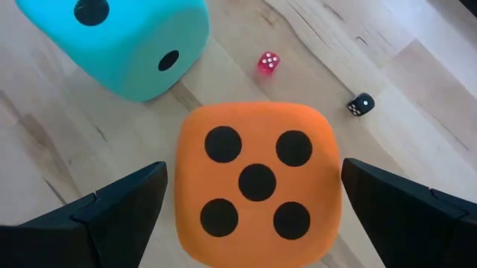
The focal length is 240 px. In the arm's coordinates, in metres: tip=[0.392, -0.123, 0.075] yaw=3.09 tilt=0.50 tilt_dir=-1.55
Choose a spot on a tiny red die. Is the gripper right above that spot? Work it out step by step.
Tiny red die: pixel (268, 62)
Spot straight below the gripper: (260, 174)
Error right in the image ≈ 0.011 m
Error up in the image ≈ 0.083 m
Image right, in the arm's axes = (cos(yaw), sin(yaw)) = (cos(3.09), sin(3.09)) = (-0.999, 0.052)
Image up, in the arm's axes = (-sin(yaw), cos(yaw)) = (-0.052, -0.999)
Move = error right × image right + error up × image up = 0.011 × (-0.999, 0.052) + 0.083 × (-0.052, -0.999) = (-0.015, -0.082) m
Goal = tip + move = (0.392, -0.123) + (-0.015, -0.082) = (0.377, -0.205) m
Length of the move = √((-0.015)² + (-0.082)²) = 0.083 m
Lined up (within 0.02 m)? 0.083 ≥ 0.02, so no
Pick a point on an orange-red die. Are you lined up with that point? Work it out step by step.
Orange-red die: pixel (256, 182)
Spot straight below the gripper: (260, 174)
Error right in the image ≈ -0.002 m
Error up in the image ≈ -0.004 m
Image right, in the arm's axes = (cos(yaw), sin(yaw)) = (cos(3.09), sin(3.09)) = (-0.999, 0.052)
Image up, in the arm's axes = (-sin(yaw), cos(yaw)) = (-0.052, -0.999)
Move = error right × image right + error up × image up = -0.002 × (-0.999, 0.052) + (-0.004) × (-0.052, -0.999) = (0.002, 0.004) m
Goal = tip + move = (0.392, -0.123) + (0.002, 0.004) = (0.394, -0.119) m
Length of the move = √(0.002² + 0.004²) = 0.004 m
Lined up (within 0.02 m)? 0.004 < 0.02, so yes
